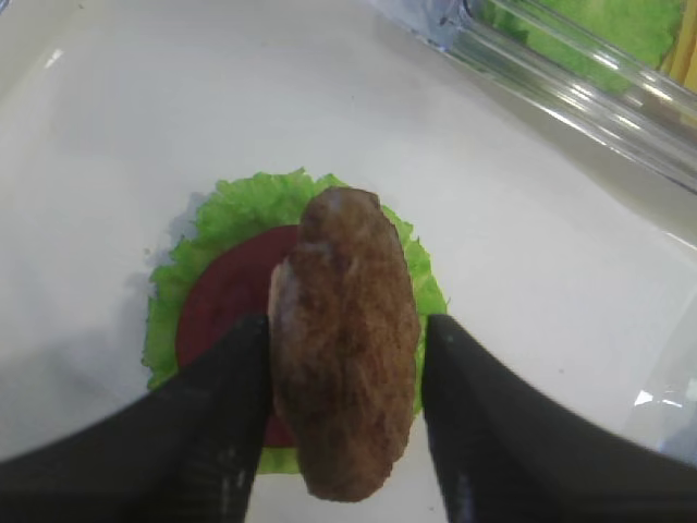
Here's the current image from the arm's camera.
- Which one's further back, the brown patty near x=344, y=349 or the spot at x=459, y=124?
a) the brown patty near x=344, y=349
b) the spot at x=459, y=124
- b
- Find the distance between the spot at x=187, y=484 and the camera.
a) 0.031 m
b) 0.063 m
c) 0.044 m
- b
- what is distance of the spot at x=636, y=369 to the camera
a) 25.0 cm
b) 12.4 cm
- a
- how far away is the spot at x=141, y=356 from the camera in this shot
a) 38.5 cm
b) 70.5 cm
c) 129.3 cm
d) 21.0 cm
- d
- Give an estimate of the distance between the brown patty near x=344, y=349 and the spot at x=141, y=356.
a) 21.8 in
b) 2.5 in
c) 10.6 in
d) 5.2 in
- d
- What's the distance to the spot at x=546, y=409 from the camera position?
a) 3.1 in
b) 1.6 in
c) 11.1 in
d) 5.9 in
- a
